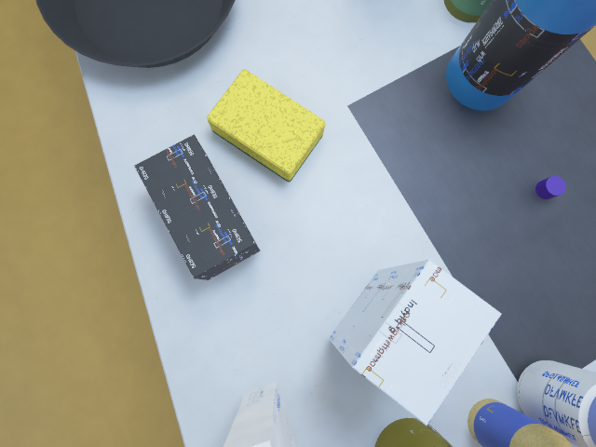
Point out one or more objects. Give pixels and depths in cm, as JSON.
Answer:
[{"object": "sponge", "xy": [266, 125], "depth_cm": 46.1}, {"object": "cap", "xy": [550, 187], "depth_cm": 47.6}, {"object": "box", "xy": [413, 334], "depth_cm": 29.5}]

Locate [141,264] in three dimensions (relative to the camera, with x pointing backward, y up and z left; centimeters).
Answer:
(-47.3, -4.6, 18.0)

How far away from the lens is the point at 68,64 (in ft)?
4.36

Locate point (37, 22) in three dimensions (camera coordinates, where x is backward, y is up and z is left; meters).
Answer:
(-1.350, 0.656, 0.850)

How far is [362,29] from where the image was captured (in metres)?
0.53

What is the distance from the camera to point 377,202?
1.611 ft

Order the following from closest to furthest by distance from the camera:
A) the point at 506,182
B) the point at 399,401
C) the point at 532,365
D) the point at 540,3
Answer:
the point at 399,401 → the point at 540,3 → the point at 532,365 → the point at 506,182

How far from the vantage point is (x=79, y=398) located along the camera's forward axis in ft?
3.85

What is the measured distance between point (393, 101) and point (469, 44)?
0.336 feet

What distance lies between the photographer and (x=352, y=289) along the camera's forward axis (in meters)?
0.47

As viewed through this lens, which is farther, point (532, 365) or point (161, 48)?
point (161, 48)

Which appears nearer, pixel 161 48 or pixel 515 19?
pixel 515 19

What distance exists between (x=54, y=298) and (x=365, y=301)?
1.13 m

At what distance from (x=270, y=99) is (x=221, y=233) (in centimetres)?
16.8

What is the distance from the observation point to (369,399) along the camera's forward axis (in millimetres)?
456

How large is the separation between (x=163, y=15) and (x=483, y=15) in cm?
37.4

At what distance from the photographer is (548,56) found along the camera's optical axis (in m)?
0.39

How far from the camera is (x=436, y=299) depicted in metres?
0.30
